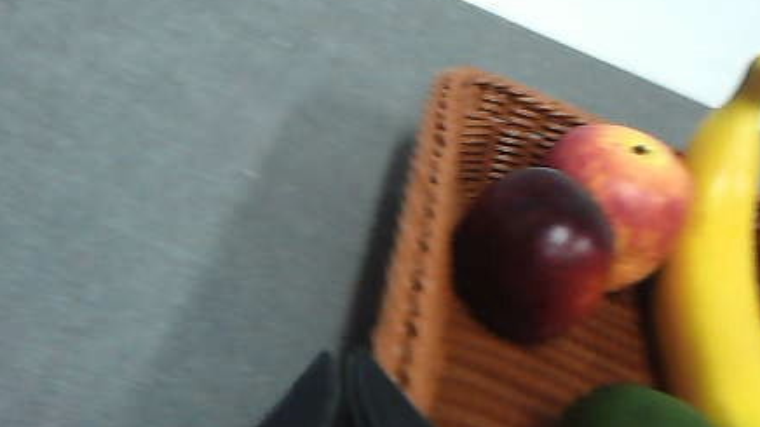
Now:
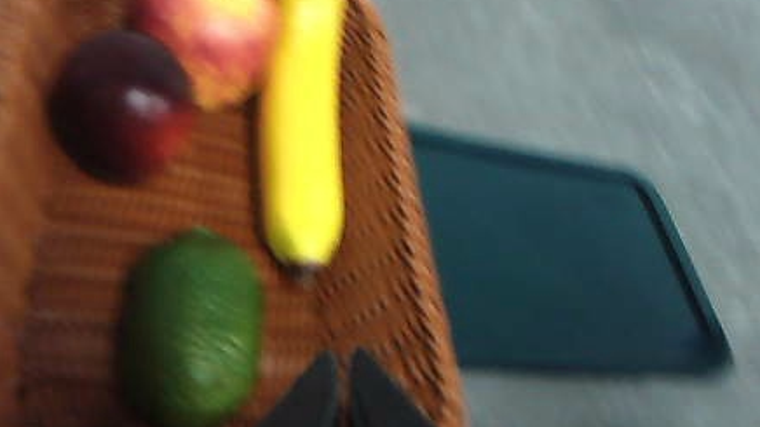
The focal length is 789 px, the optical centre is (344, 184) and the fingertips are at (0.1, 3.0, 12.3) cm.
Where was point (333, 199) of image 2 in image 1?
out of view
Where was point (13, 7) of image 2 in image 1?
[441, 143]
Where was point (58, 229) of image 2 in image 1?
[449, 368]
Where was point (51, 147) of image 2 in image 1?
[448, 290]
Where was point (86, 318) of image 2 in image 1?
out of view
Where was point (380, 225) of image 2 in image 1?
out of view
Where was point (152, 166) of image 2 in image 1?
[563, 321]
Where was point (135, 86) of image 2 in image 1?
[559, 218]
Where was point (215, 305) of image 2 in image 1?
out of view
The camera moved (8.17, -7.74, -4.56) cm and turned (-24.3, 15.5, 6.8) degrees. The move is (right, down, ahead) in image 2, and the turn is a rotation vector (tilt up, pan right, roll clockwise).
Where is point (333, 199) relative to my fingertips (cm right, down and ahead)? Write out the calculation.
Match in image 1: out of view, so can't triangulate
Depth by eye ≈ 37.3 cm
Right of the camera = (x - centre x) × depth / focal length = (333 - 344) × 37.3 / 789 = -0.5 cm
Down from the camera = (y - centre y) × depth / focal length = (199 - 184) × 37.3 / 789 = 0.7 cm
From the fingertips = (right, down, depth) - fingertips = (-0.5, 0.7, 37.3) - (0.1, 3.0, 12.3) = (-0.6, -2.3, 25.0) cm
Would closing now pinch that exact spot? no
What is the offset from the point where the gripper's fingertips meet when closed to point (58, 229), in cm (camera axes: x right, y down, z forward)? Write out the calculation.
Match in image 1: (449, 368)
Lens distortion: small
Corrected for the turn = (449, 368) rotated by (24.3, -15.5, -6.8) degrees = (232, 26)
Parallax in y = 26 - 229 = -203 px
Pixels from centre = 26 - 184 = -158 px
Depth = (focal length × move down - pixels from centre × move ahead) / parallax = (789 × (-7.74) - (-158) × (-4.56)) / (-203) = (-6106.86 - 720.48) / (-203) = -6827.34 / (-203) = 33.6 cm
Right of the camera = (x - centre x) × depth / focal length = (58 - 344) × 33.6 / 789 = -12.2 cm
Down from the camera = (y - centre y) × depth / focal length = (229 - 184) × 33.6 / 789 = 1.9 cm
From the fingertips = (right, down, depth) - fingertips = (-12.2, 1.9, 33.6) - (0.1, 3.0, 12.3) = (-12.3, -1.1, 21.3) cm
Would closing now pinch that exact spot? no
